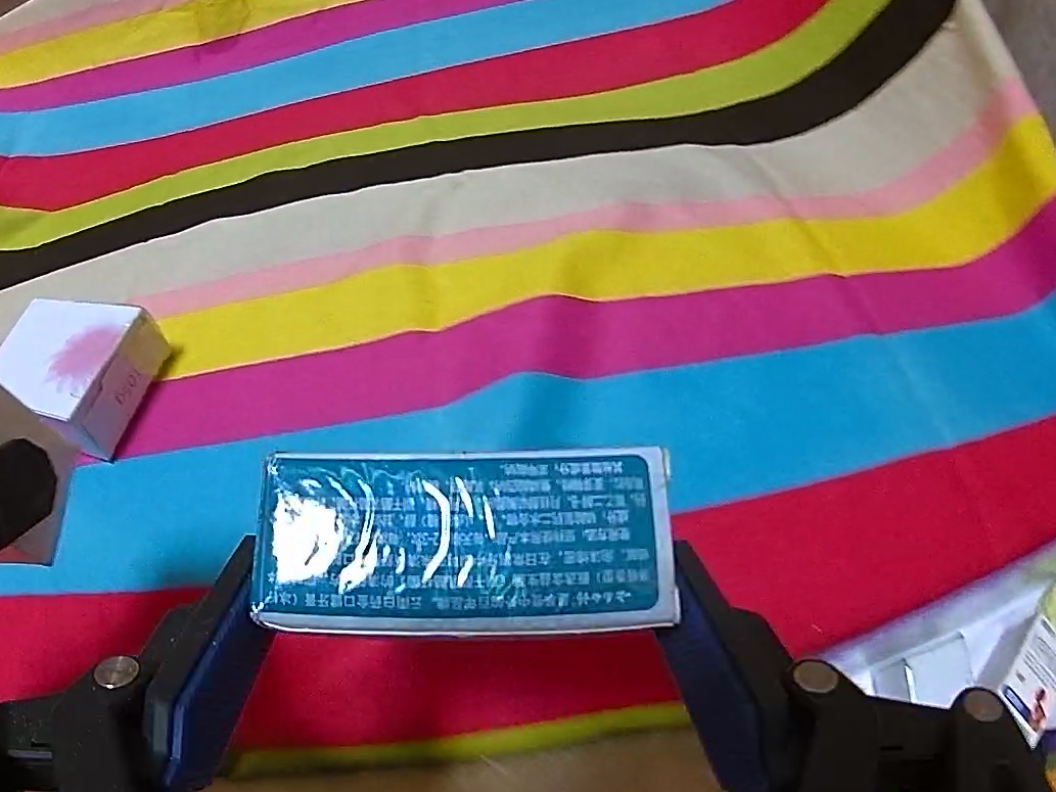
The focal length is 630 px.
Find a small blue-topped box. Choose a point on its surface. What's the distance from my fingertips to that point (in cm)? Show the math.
Where the fingertips would meet: at (469, 555), depth ~ 12.9 cm
Small blue-topped box: at (562, 539), depth ~ 9.5 cm
Ahead = object depth - fingertip depth = 9.5 - 12.9 = -3.4 cm
Right of the fingertips ~ 1.4 cm
Down from the fingertips ~ -1.2 cm
Distance = sqrt(ahead**2 + right**2 + down**2) = sqrt((-3.4)**2 + 1.4**2 + (-1.2)**2) = 3.9 cm
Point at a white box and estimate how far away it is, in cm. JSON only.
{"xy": [79, 363], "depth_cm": 24.3}
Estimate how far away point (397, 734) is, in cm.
16.6
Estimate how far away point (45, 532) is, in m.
0.119
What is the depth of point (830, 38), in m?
0.338
